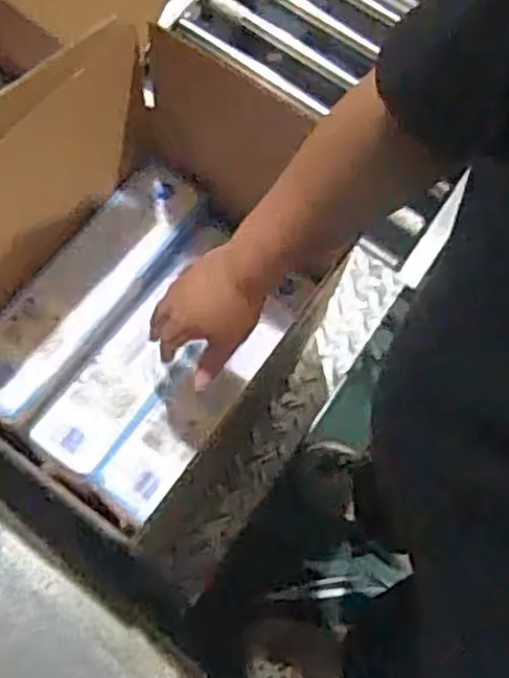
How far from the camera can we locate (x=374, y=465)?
1380 mm

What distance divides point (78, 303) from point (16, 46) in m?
0.369

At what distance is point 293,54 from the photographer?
3.919 feet

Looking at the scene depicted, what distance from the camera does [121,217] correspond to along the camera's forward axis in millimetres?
807

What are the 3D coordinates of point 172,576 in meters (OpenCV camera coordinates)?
(-0.094, 0.259, 0.941)

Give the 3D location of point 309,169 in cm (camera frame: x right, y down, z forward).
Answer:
(3.9, -12.1, 52.0)

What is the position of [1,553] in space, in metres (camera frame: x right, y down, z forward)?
(-0.191, 0.153, 0.615)

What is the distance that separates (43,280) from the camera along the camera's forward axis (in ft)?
2.545

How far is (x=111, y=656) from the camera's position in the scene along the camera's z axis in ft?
1.970

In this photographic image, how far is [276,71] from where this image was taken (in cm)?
116.9

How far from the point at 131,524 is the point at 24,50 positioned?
58.2cm

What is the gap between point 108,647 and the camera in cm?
60.3

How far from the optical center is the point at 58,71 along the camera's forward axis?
622 millimetres

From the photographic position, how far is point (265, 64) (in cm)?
118.0

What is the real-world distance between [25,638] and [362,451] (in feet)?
2.792
